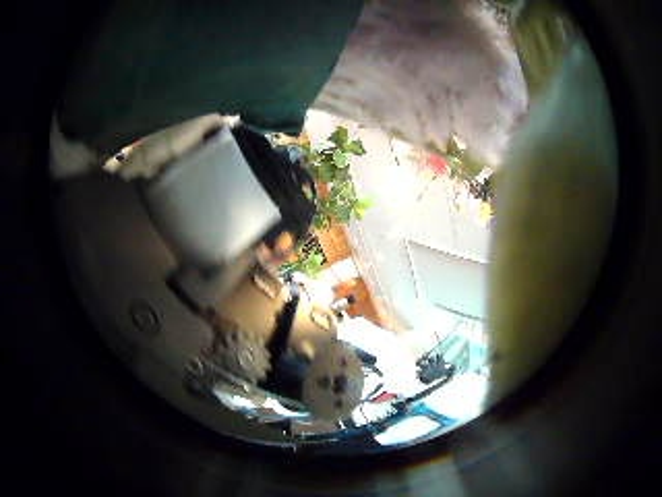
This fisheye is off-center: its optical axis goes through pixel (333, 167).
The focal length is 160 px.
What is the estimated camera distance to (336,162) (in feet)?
5.053
